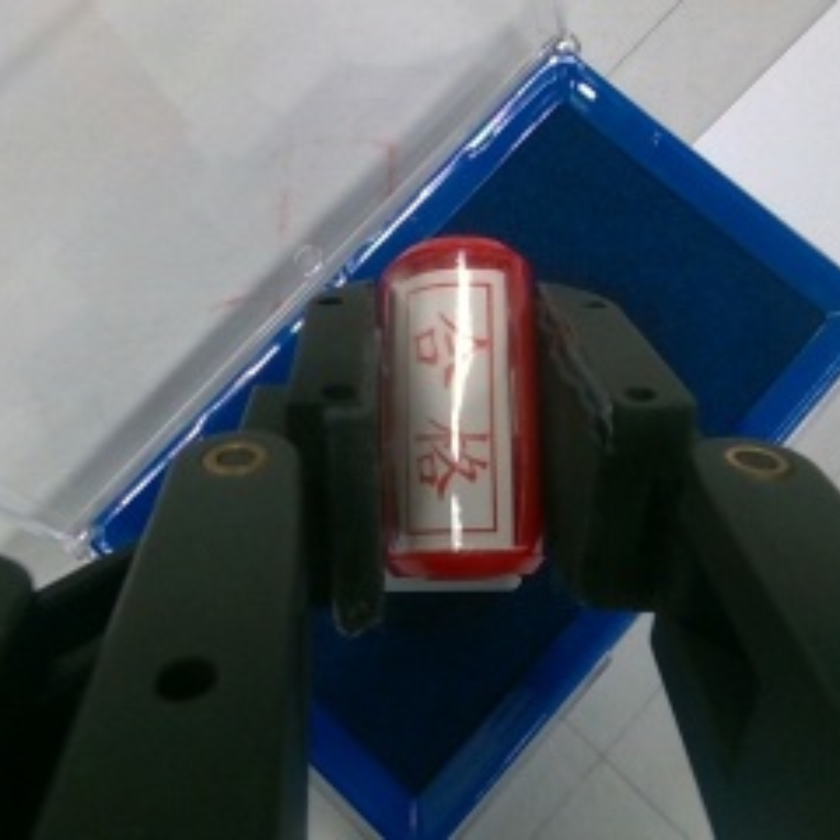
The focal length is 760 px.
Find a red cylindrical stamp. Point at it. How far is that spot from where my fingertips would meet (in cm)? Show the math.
Where the fingertips would meet: pixel (436, 387), depth: about 10.8 cm
Red cylindrical stamp: pixel (460, 421), depth: about 10.2 cm
Forward = object depth - fingertip depth = 10.2 - 10.8 = -0.6 cm
Right of the fingertips: about 0.3 cm
Down from the fingertips: about 0.5 cm
Total distance = sqrt(forward^2 + right^2 + down^2) = sqrt((-0.6)^2 + 0.3^2 + 0.5^2) = 0.8 cm
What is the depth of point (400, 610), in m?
0.135
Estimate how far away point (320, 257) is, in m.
0.161
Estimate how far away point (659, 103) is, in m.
0.166
